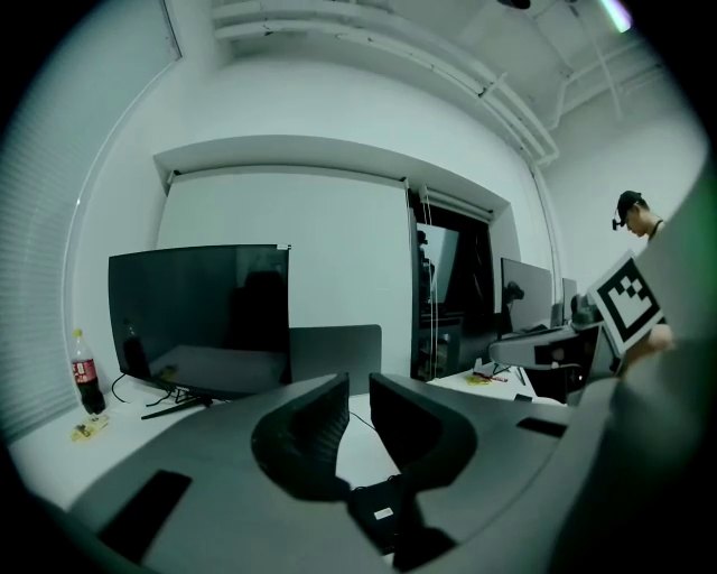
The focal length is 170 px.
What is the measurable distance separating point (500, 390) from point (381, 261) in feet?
2.356

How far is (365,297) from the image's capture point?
75.5 centimetres

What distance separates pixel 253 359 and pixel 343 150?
900 mm

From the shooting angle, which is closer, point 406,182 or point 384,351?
point 384,351

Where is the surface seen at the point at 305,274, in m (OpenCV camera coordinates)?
(-0.220, -0.060, 0.696)

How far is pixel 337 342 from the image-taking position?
49.7cm

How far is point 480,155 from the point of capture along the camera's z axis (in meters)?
0.892

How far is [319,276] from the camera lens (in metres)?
0.711

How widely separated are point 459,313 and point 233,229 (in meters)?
1.409

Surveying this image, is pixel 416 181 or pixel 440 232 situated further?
pixel 440 232

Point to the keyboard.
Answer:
(381, 517)

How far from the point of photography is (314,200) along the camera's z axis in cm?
72.6

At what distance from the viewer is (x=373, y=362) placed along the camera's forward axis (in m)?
0.523

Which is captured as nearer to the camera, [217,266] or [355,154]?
[217,266]

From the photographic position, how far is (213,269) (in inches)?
12.22

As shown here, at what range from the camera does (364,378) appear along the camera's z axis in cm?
51.5

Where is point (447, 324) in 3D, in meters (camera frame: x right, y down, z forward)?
(0.586, 0.236, 1.014)

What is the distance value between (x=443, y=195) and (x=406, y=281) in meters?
0.669
